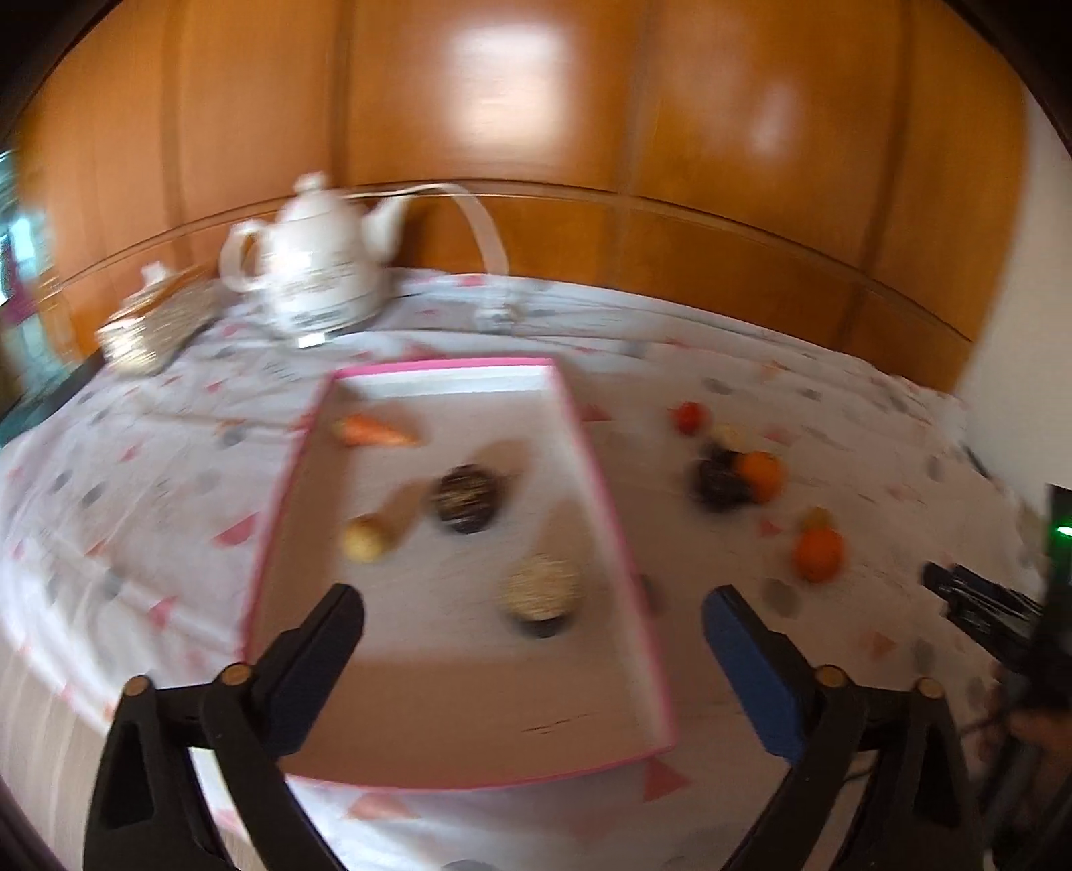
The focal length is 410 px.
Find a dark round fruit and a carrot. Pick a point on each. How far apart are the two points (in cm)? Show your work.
Dark round fruit: at (467, 497), depth ≈ 22.7 cm
Carrot: at (355, 431), depth ≈ 27.4 cm
Difference across the image ≈ 9.9 cm
Depth difference = 27.4 - 22.7 = 4.7 cm
Distance = √(difference across the image² + depth difference²) = √(9.9² + 4.7²) = 11.0 cm
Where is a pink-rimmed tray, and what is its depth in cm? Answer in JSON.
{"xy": [444, 697], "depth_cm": 16.7}
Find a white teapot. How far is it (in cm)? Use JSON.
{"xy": [321, 252], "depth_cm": 34.7}
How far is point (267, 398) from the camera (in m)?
0.327
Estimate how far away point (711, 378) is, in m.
0.408
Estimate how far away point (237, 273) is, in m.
0.364
